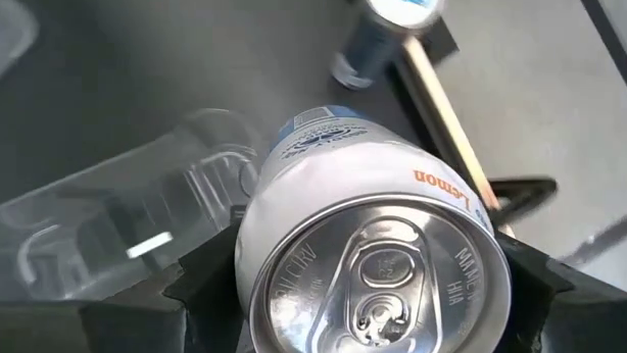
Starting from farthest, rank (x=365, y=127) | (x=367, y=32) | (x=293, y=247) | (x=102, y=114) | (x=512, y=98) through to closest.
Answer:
1. (x=512, y=98)
2. (x=102, y=114)
3. (x=367, y=32)
4. (x=365, y=127)
5. (x=293, y=247)

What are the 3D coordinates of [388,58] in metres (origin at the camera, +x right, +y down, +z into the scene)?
(0.059, -0.093, 0.260)

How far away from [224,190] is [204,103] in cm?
8.8

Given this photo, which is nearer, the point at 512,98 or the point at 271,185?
the point at 271,185

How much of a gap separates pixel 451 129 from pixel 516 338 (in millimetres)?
298

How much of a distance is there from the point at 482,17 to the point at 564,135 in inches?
22.66

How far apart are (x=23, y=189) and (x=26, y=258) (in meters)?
0.063

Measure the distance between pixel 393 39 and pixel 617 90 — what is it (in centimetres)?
167.2

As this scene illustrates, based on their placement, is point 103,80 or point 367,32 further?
point 103,80

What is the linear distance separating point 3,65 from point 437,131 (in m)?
0.421

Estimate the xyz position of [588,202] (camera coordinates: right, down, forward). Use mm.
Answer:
(1106, 105, 1303)

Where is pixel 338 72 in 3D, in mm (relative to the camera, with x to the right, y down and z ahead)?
(24, -101, 321)

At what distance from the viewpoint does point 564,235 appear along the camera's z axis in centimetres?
128.2

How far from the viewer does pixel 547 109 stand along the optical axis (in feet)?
4.300

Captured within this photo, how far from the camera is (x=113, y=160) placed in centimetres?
31.0

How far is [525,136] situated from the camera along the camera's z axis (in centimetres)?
129.1

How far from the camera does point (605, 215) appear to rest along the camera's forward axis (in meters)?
1.308

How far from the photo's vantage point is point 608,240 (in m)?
1.303

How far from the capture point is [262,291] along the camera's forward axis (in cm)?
6.8

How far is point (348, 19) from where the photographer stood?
348 millimetres

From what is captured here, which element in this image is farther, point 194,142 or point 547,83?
point 547,83

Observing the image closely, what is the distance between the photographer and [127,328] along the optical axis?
4.4 centimetres

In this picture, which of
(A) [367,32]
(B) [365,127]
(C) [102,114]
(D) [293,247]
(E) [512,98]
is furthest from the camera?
(E) [512,98]
